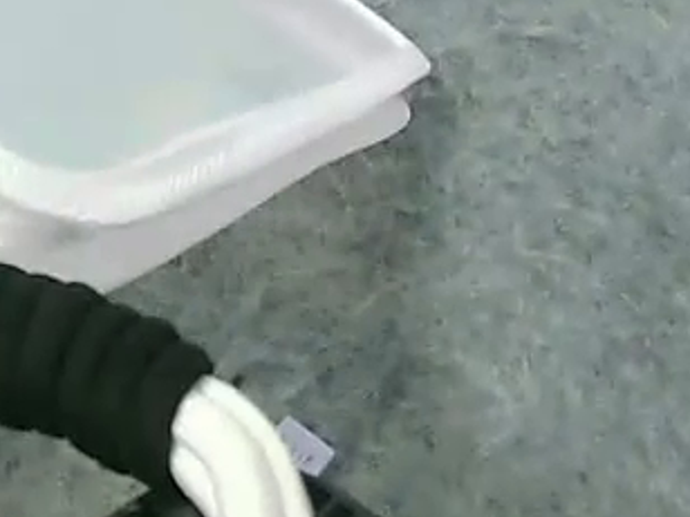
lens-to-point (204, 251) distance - 27.9 cm
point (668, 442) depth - 27.5 cm
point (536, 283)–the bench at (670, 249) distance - 4.6 cm
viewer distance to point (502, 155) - 31.2 cm
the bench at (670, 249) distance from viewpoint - 30.6 cm
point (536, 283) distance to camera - 29.2 cm
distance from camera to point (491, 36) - 33.5 cm
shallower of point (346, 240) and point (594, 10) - Point (346, 240)
